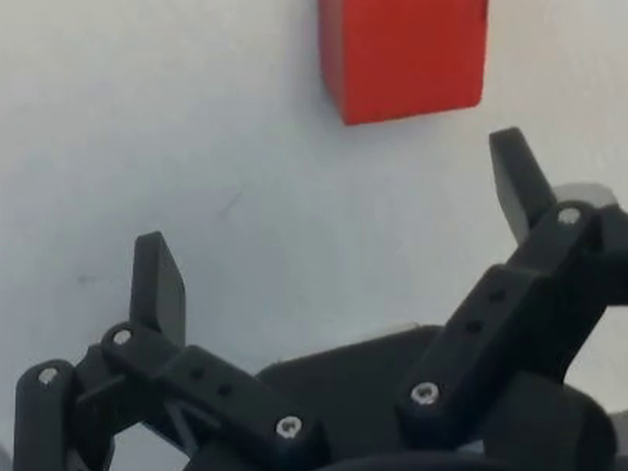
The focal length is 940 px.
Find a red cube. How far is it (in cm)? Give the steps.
Pixel: (405, 11)
Endpoints: (321, 36), (485, 36)
Size in the image = 485 − 321 = 164 px
True size ≈ 5.8 cm
Depth = focal length × true size / size in the image = 940 × 5.8 / 164 = 33.2 cm
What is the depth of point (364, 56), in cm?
31.8
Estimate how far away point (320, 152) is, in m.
0.394
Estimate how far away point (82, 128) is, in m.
0.377
